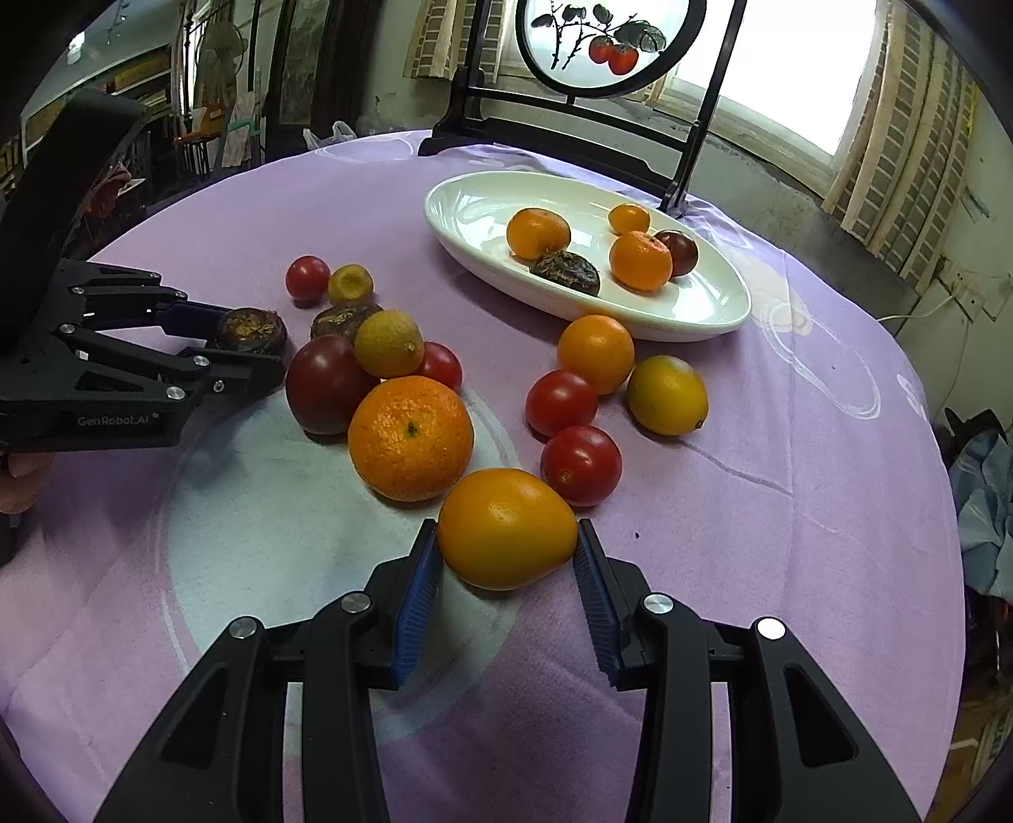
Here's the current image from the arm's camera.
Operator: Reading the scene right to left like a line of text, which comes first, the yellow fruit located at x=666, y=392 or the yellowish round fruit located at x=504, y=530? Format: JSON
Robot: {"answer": "the yellow fruit"}
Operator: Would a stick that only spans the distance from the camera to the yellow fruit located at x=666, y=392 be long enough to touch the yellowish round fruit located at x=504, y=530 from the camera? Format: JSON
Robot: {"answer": "yes"}
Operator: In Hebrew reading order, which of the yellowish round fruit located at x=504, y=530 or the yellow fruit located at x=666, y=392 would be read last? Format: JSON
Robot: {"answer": "the yellowish round fruit"}
